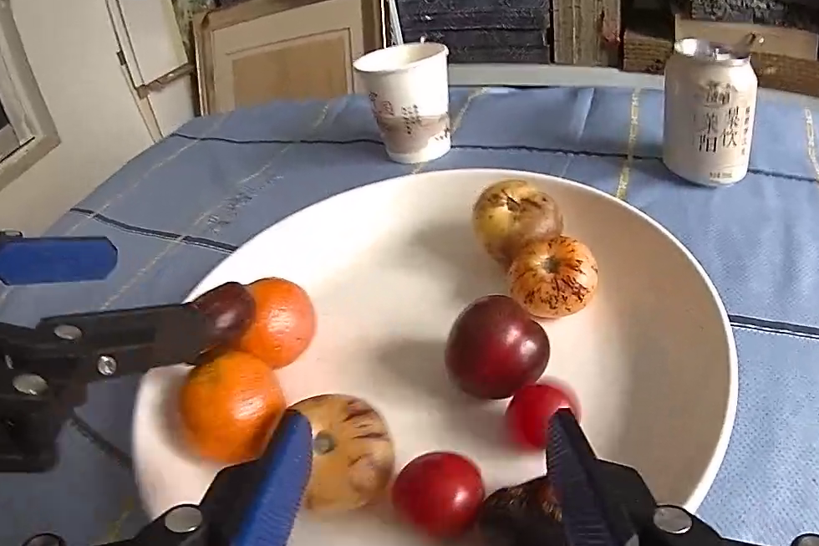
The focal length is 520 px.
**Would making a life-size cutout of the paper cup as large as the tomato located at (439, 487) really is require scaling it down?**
Yes.

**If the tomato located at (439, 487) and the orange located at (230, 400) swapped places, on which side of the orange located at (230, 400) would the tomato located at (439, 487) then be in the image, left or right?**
Left.

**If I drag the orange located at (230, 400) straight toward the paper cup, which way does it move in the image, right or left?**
Right.

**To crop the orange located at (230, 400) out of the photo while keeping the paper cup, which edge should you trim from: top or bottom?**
Bottom.

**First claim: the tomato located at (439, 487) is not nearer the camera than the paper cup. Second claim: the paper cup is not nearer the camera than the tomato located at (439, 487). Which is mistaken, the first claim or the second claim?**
The first claim.

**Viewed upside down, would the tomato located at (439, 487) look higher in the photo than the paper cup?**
Yes.

